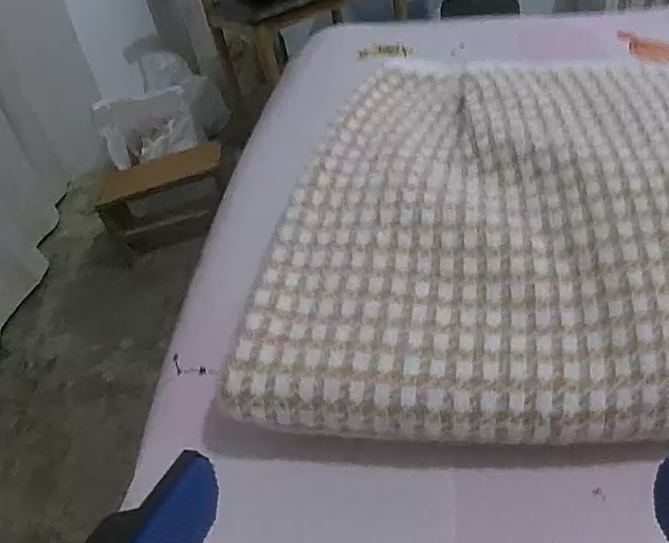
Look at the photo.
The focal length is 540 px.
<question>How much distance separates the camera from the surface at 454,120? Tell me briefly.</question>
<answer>Roughly 380 mm from the viewpoint.</answer>
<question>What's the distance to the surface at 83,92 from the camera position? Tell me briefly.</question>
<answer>Around 1455 mm.</answer>
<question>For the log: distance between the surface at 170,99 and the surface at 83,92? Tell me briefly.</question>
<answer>Roughly 299 mm.</answer>
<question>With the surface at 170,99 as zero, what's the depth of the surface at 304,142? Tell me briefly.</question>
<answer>Approximately -988 mm.</answer>
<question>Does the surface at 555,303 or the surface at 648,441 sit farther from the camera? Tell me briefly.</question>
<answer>The farther one is the surface at 555,303.</answer>
